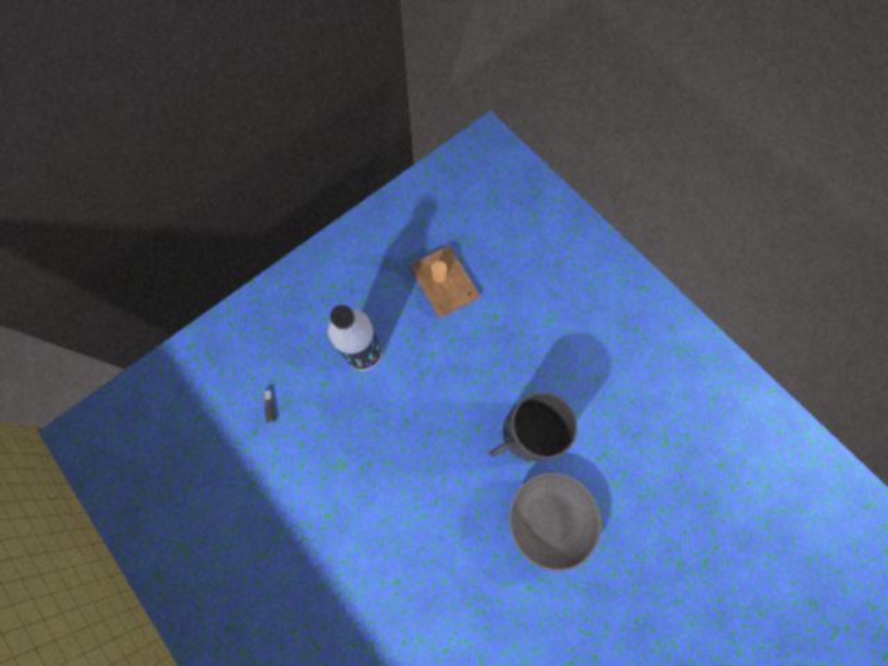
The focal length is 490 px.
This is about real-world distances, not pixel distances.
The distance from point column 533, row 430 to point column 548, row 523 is 5.5 inches.
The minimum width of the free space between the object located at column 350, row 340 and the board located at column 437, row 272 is 4.3 inches.
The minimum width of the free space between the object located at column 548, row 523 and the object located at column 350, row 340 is 11.6 inches.
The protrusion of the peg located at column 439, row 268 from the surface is 1.2 inches.
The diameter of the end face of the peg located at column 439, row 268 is 1.0 inches.
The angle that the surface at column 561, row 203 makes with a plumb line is 90°.
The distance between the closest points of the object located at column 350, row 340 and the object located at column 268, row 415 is 5.1 inches.
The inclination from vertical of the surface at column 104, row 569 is 0°.
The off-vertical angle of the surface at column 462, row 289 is 88°.
